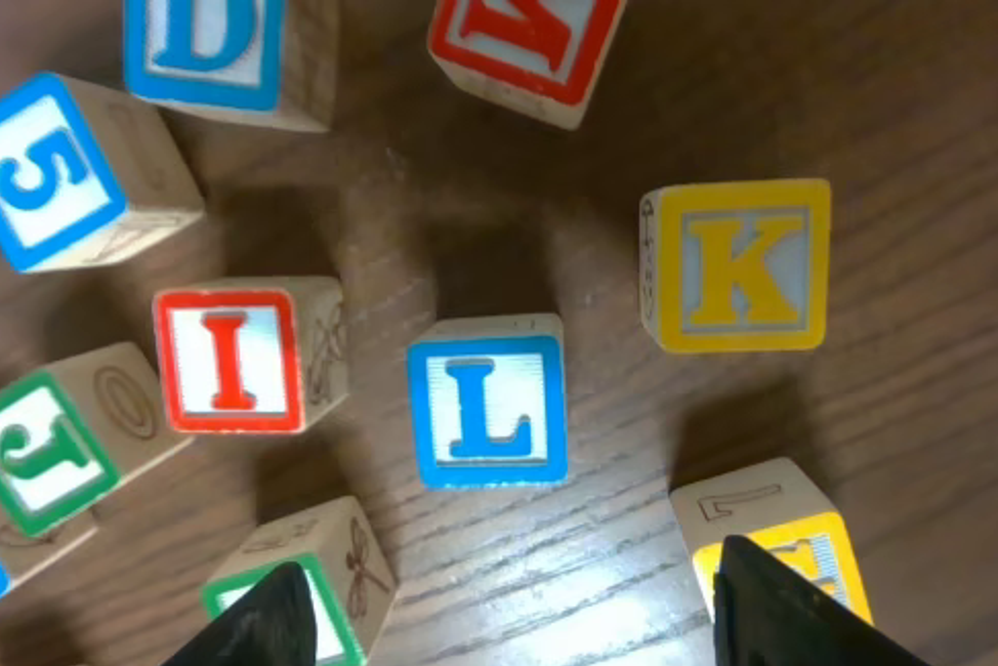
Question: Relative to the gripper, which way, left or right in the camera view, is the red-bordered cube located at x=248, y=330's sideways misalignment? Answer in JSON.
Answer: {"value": "left"}

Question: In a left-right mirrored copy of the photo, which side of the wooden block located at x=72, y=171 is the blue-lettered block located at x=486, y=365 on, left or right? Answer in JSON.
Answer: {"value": "left"}

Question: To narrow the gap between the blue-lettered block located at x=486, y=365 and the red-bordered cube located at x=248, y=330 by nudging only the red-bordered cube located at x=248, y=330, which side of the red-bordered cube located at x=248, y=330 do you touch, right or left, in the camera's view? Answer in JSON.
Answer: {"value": "left"}

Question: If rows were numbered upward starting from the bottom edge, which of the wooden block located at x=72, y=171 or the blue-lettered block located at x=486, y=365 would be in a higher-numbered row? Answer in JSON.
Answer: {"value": "the wooden block"}

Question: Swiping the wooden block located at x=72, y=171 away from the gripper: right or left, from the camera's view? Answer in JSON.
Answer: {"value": "left"}

